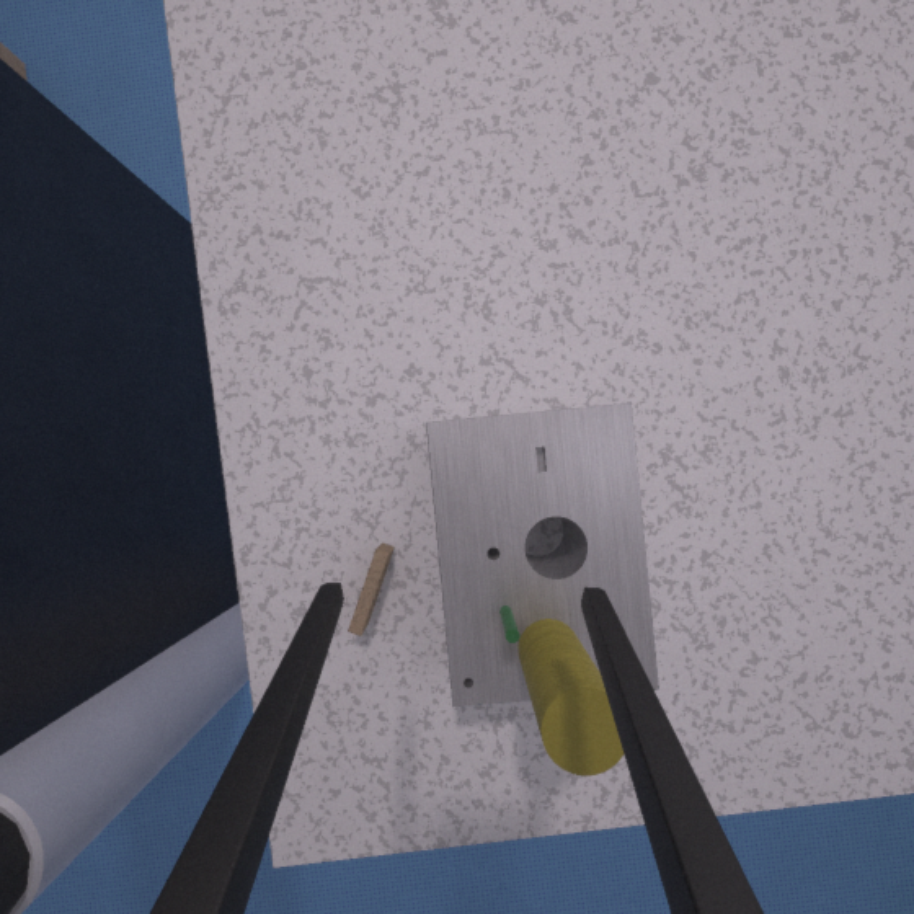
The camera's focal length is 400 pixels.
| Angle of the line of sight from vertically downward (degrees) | 1 |
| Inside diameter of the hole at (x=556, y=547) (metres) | 0.033 |
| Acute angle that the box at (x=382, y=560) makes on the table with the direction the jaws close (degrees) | 72 |
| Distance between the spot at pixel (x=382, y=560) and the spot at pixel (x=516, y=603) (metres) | 0.084 |
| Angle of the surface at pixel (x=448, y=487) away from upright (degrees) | 90 |
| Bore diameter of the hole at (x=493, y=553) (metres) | 0.007 |
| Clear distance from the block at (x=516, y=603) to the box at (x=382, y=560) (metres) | 0.032 |
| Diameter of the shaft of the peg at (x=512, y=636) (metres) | 0.006 |
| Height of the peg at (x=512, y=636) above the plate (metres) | 0.029 |
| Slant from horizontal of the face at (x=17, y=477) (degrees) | 90 |
